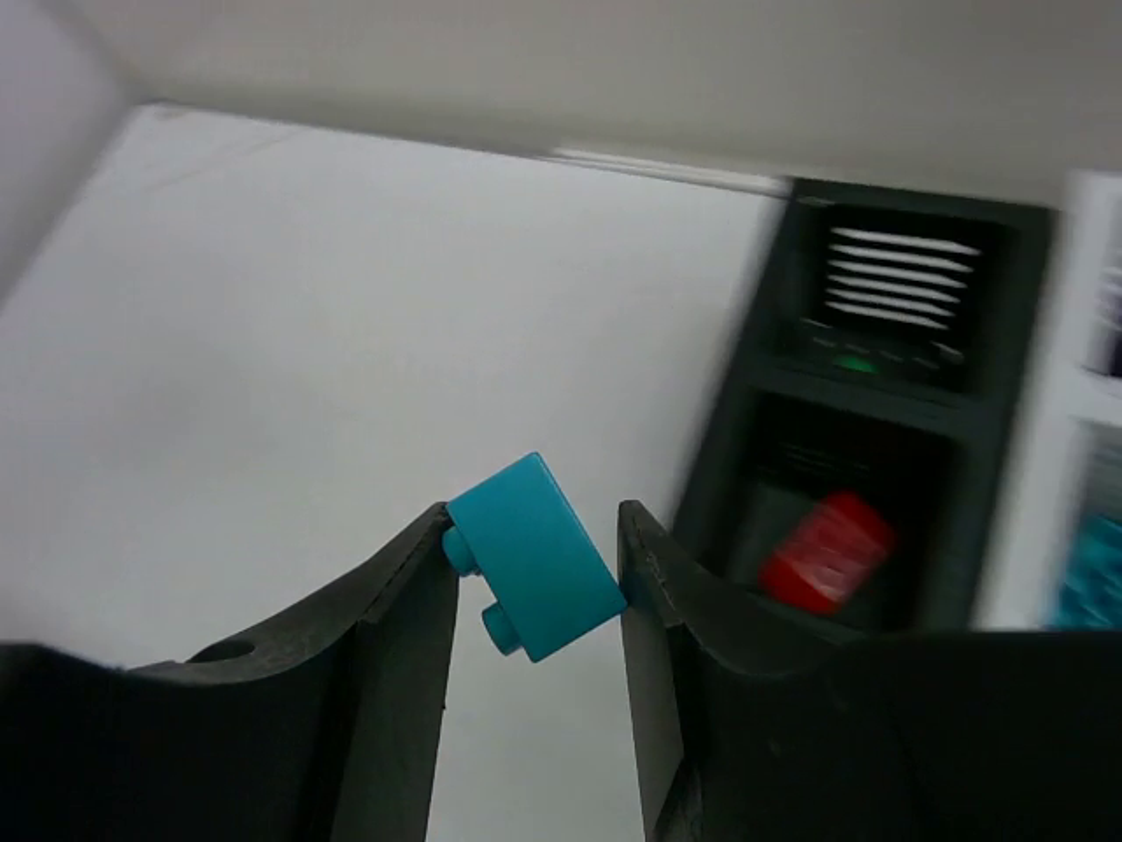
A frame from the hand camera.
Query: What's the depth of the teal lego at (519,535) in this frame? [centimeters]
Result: 12.4 centimeters
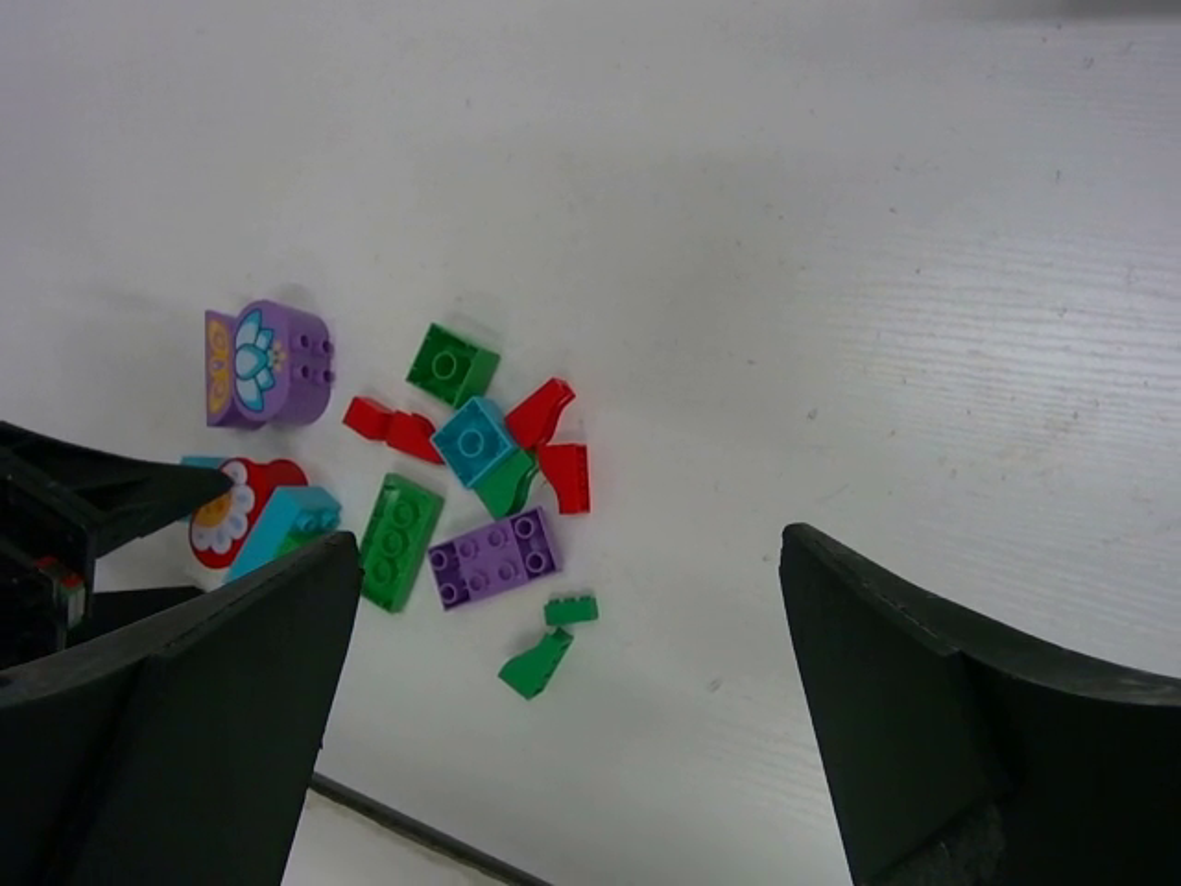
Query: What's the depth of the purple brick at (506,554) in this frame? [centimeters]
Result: 33.4 centimeters
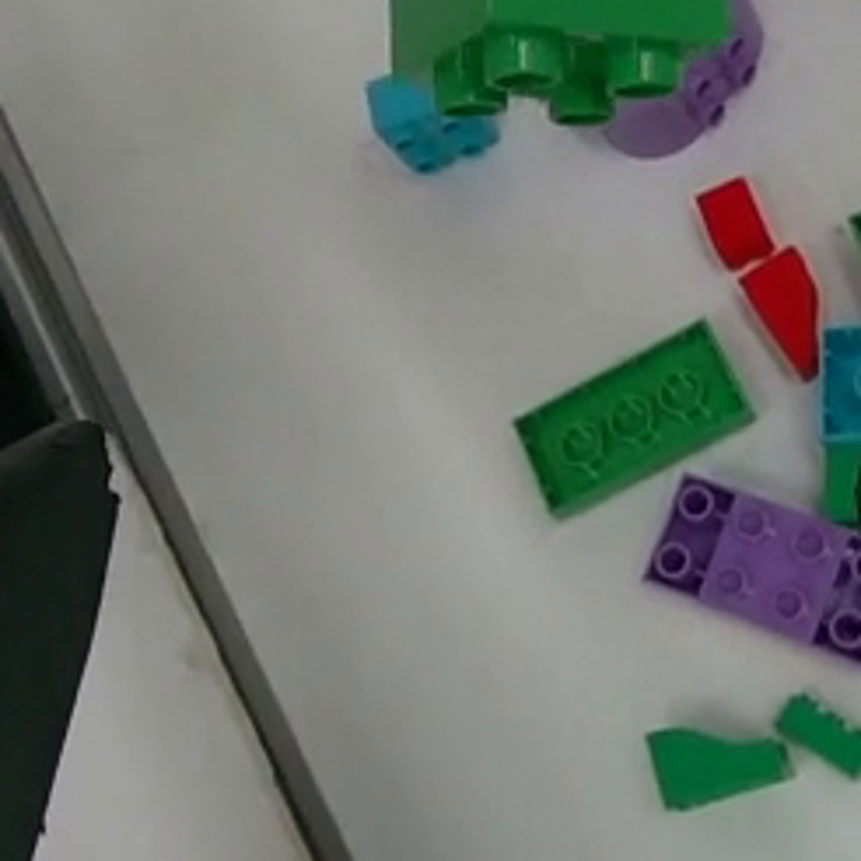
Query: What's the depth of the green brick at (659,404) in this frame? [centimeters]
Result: 39.3 centimeters
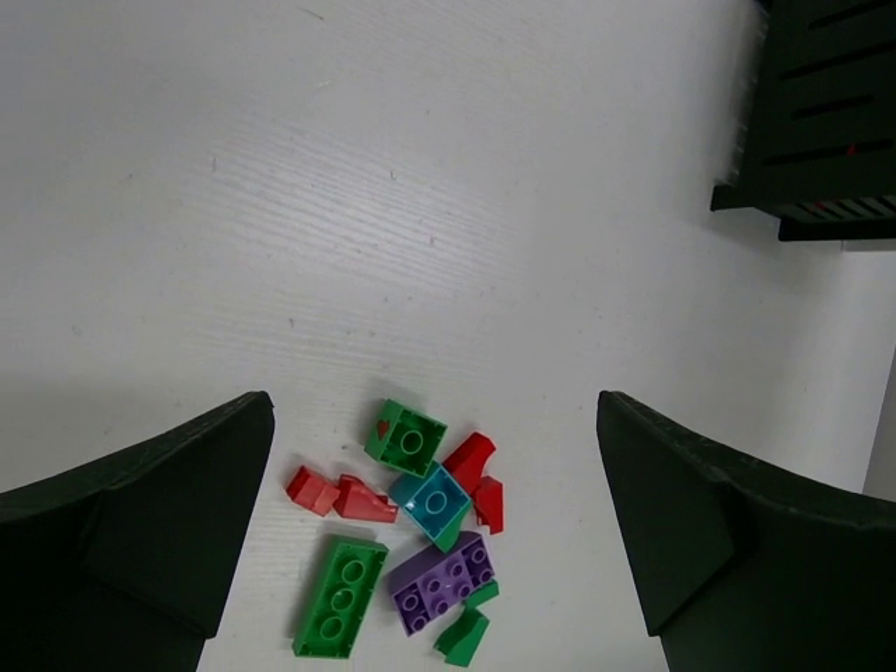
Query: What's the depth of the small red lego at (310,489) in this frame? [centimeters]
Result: 27.4 centimeters
